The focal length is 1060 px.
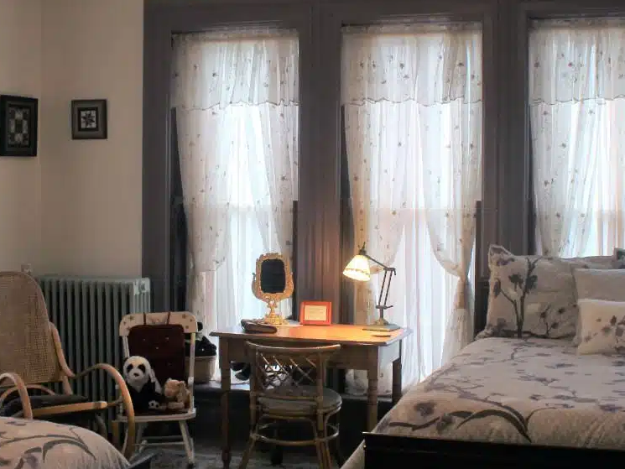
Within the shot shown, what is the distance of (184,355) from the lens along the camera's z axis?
528cm

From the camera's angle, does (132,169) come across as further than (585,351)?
Yes

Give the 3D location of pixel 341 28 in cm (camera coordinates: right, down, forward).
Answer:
(15, -107, 559)

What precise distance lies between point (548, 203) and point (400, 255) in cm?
80

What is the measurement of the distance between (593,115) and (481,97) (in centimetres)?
55

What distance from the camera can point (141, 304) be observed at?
226 inches

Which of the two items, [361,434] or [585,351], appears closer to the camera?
[585,351]

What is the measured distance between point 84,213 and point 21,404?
1646mm

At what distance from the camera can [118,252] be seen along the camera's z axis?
597 cm

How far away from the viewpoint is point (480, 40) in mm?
5452

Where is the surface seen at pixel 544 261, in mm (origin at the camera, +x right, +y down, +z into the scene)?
(1054, 123, 4864)

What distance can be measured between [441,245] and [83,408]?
2.01 m

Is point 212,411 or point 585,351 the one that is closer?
point 585,351

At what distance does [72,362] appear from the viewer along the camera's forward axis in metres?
5.82

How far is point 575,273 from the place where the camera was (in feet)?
15.4

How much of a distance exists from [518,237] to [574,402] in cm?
205

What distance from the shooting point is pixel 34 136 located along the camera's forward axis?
19.6ft

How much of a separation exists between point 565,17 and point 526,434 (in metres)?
2.76

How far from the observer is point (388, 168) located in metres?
5.57

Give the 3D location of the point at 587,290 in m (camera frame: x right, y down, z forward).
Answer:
(1.18, 0.24, 4.60)

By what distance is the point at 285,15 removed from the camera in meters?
5.66
